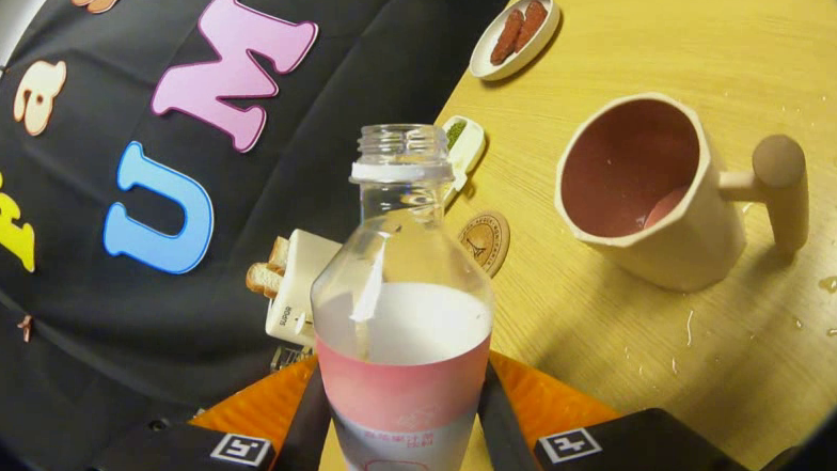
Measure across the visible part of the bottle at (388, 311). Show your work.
Real size ≈ 5.8 cm
Endpoints: (313, 319), (493, 301)
Size in pixels = √((493 − 313)² + (319 − 301)²) = 181 px
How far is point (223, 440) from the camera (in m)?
0.06
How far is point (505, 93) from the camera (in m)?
0.52
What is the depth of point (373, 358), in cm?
9.3
